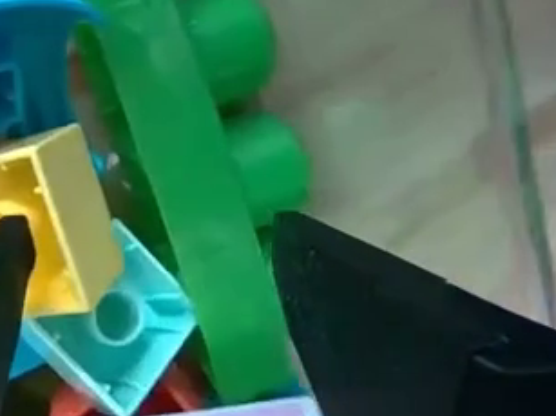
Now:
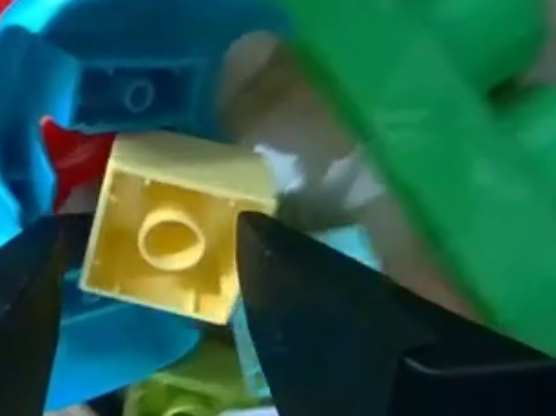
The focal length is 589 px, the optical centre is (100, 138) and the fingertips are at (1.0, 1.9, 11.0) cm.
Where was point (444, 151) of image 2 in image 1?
[189, 163]
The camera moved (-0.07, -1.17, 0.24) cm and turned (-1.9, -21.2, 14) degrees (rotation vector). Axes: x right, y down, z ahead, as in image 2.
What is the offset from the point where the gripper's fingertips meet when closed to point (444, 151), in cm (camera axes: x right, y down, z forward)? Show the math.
In image 1: (189, 163)
Lens distortion: small
With the camera's turn undone = (189, 163) rotated by (1.9, 21.2, -14) degrees = (436, 91)
Shift in y = 91 - 151 = -60 px
Pixels from centre = 91 - 138 = -47 px
Depth = (focal length * move down - pixels from centre * move ahead) / shift = (589 * (-1.17) - (-47) * 0.24) / (-60) = (-689.13 - (-11.28)) / (-60) = -677.85 / (-60) = 11.3 cm
Right of the camera = (x - centre x) * depth / focal length = (444 - 100) * 11.3 / 589 = 6.6 cm
Down from the camera = (y - centre y) * depth / focal length = (151 - 138) * 11.3 / 589 = 0.2 cm
From the fingertips = (right, down, depth) - fingertips = (6.6, 0.2, 11.3) - (1.0, 1.9, 11.0) = (5.6, -1.7, 0.3) cm
Between the fingers? no
